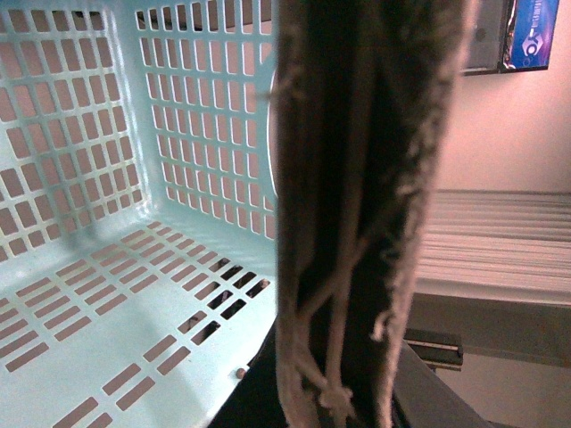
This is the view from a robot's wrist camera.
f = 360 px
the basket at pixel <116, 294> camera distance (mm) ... 285
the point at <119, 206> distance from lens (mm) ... 347
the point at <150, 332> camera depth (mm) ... 255
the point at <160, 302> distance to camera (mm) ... 279
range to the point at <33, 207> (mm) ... 286
